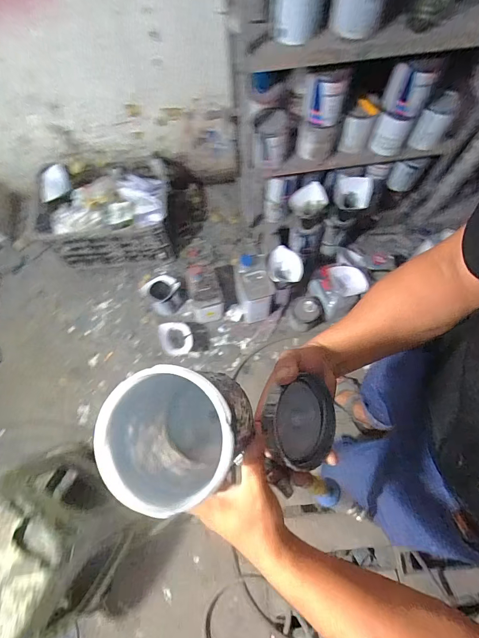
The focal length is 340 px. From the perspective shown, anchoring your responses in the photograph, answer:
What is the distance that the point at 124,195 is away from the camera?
1.355 meters

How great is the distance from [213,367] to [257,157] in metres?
0.790

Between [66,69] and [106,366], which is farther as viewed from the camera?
[106,366]

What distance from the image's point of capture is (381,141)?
1055 millimetres

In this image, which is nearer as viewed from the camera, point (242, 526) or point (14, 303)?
point (242, 526)

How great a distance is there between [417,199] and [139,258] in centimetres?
118.8

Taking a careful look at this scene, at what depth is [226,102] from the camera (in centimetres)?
132.4

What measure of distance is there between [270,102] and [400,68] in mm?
361

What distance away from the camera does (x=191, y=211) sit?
5.194 ft

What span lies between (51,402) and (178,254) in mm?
803

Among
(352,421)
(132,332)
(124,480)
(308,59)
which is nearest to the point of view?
(124,480)

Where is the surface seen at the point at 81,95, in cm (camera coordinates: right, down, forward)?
(-52.8, -74.6, 113.3)

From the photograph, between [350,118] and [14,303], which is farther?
[14,303]

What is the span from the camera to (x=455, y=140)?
108.4cm

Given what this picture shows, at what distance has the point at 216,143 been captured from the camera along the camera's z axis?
1447 mm

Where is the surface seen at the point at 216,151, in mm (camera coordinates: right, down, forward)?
(-104, -741, 1493)

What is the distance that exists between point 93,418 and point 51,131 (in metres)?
1.109

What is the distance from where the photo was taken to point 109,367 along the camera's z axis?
54.26 inches

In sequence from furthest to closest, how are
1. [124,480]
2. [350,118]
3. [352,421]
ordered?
[352,421] → [350,118] → [124,480]

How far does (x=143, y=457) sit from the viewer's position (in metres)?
0.267

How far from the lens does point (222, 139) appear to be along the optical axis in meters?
1.431

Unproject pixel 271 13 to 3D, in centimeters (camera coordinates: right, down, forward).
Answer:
(7.0, -67.2, 74.2)

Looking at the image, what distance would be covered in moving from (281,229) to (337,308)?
0.413 meters
